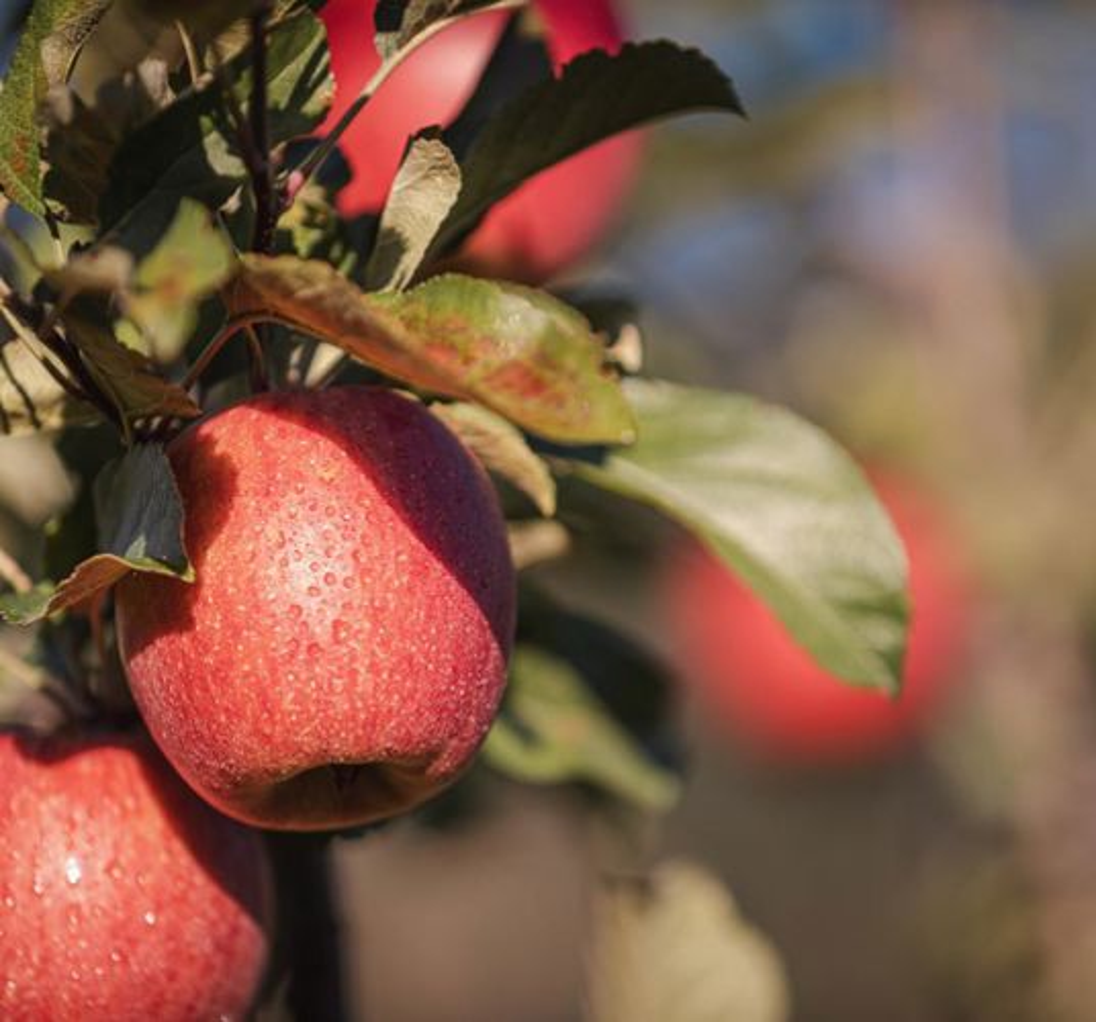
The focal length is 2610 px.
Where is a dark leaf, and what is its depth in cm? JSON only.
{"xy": [579, 121], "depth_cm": 51.0}
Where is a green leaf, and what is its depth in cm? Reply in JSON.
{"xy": [452, 342], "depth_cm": 43.3}
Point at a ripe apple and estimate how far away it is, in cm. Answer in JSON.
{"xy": [326, 612], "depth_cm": 46.5}
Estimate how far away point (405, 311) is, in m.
0.444
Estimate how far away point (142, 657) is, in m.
0.481
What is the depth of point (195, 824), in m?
0.522
